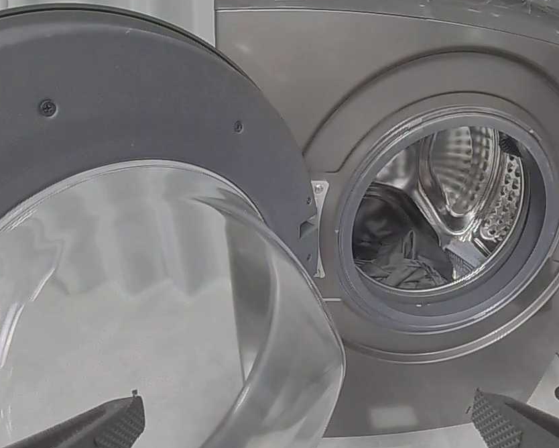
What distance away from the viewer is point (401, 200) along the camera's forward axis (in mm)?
706

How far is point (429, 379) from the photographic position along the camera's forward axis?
53.0 centimetres

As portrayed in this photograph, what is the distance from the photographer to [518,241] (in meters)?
0.468

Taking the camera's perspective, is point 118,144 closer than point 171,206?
Yes

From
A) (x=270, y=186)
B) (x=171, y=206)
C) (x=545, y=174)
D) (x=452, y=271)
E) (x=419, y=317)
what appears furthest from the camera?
(x=452, y=271)

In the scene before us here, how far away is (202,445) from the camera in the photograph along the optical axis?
0.311 m

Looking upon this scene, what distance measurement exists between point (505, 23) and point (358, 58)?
17.0 centimetres

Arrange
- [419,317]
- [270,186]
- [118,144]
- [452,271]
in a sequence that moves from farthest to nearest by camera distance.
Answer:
[452,271], [419,317], [270,186], [118,144]

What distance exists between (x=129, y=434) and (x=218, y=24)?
345 mm

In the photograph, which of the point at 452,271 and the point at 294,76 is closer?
the point at 294,76

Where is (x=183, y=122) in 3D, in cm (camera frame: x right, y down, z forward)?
(-5.8, -6.0, 20.1)

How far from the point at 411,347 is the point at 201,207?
0.429 metres

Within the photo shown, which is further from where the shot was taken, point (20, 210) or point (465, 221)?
point (465, 221)

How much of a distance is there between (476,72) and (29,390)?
18.80 inches

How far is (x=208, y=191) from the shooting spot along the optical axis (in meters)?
0.235

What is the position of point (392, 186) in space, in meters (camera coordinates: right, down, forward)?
(0.228, -0.076, 0.683)

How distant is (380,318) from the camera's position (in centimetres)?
47.6

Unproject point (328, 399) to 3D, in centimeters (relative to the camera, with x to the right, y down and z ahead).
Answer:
(3.9, 14.7, 27.1)

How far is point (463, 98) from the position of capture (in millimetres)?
348

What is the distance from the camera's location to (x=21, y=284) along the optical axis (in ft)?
0.485

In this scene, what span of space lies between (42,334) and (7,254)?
0.176 ft

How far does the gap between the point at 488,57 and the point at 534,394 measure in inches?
30.58

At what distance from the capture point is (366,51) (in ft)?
1.063
